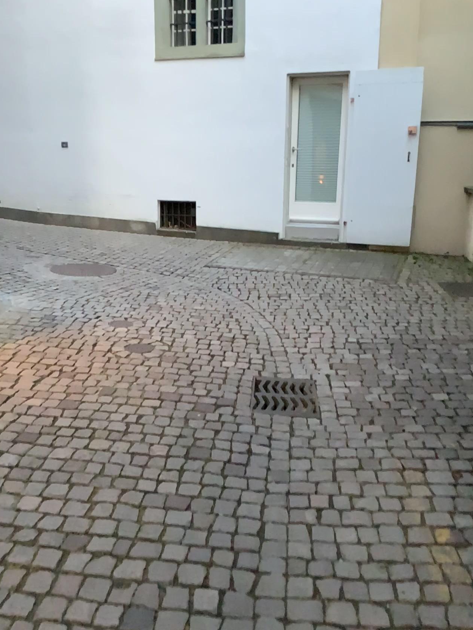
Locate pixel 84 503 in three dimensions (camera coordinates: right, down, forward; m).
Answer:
(-0.60, 0.74, 2.38)

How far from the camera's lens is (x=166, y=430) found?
3039 mm

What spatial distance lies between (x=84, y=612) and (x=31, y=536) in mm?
442

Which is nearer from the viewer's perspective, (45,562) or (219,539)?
(45,562)

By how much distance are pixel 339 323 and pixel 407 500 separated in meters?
2.49

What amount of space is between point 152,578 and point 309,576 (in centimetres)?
52

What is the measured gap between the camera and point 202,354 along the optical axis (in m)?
4.14

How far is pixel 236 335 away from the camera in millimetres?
4560

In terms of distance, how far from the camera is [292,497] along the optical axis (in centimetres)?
250

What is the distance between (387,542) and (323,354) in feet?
6.87

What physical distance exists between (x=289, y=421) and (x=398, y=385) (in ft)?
2.84

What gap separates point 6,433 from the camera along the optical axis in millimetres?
2905

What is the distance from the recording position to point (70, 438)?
2.88 m

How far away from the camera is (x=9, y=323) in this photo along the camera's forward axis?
14.7 ft

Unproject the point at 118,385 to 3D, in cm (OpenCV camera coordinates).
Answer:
(-70, 42, 355)

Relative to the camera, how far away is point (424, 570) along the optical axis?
205cm

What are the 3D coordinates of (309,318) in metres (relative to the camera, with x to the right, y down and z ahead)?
(0.61, 0.03, 4.97)

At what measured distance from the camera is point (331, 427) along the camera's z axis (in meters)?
3.15

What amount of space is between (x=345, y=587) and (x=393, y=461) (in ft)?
2.95
